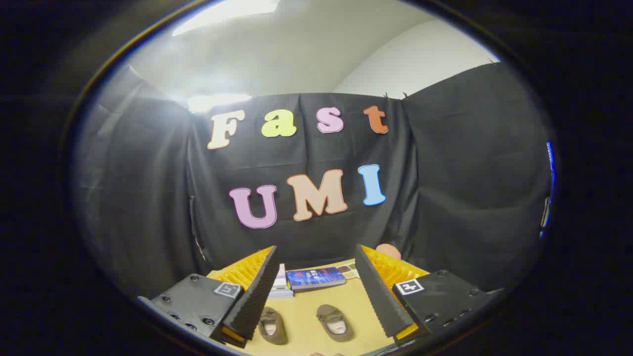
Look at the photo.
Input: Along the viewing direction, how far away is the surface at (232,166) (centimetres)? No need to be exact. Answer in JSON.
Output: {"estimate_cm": 95}
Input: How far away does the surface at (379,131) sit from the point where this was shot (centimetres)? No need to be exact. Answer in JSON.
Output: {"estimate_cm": 114}
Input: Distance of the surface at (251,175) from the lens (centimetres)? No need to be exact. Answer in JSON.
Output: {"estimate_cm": 96}
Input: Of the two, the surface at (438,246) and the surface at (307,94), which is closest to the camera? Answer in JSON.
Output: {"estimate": "surface at (438,246)"}
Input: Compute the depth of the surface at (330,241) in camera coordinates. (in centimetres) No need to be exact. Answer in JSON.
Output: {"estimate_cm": 99}
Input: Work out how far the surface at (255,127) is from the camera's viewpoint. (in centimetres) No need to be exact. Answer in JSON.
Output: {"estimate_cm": 100}
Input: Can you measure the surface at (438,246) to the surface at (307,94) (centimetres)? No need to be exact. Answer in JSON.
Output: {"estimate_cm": 159}
